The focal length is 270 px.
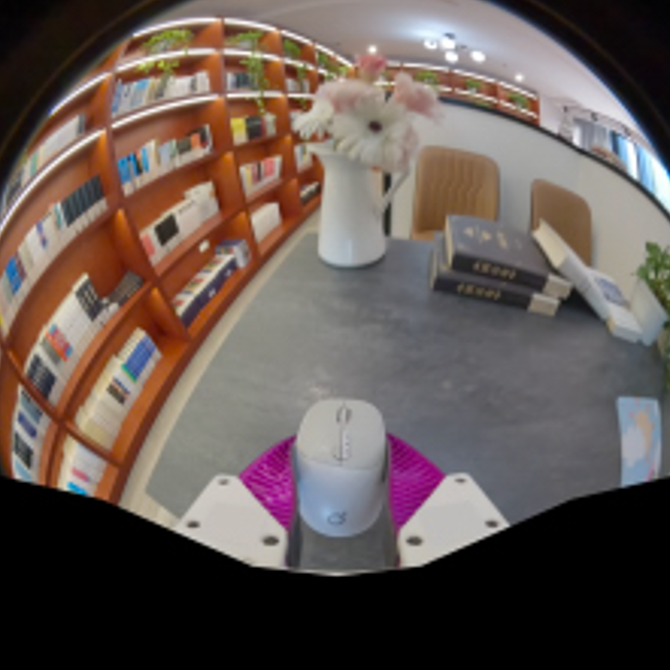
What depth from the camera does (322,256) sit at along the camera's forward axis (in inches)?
18.68

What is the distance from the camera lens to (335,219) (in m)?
0.418

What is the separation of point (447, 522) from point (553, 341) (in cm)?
38.8

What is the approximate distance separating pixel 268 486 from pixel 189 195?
5.800 ft

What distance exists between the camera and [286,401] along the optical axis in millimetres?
289

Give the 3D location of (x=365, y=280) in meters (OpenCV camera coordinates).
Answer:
(0.050, -0.090, 0.429)

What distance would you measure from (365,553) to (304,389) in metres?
0.192

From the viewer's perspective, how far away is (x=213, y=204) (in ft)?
4.796

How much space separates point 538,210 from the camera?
690mm

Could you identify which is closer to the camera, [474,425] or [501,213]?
[474,425]

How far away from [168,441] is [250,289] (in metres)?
1.628

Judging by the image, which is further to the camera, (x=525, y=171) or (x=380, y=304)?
(x=525, y=171)

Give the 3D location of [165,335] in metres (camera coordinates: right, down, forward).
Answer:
(-1.044, -0.001, 1.389)

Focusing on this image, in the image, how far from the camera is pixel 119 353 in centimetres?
105.9

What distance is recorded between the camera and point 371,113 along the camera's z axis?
0.254m

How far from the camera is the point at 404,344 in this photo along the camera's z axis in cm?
33.1

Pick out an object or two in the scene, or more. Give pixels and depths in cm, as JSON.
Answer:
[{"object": "grey round tabletop", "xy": [453, 377], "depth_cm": 29.0}]
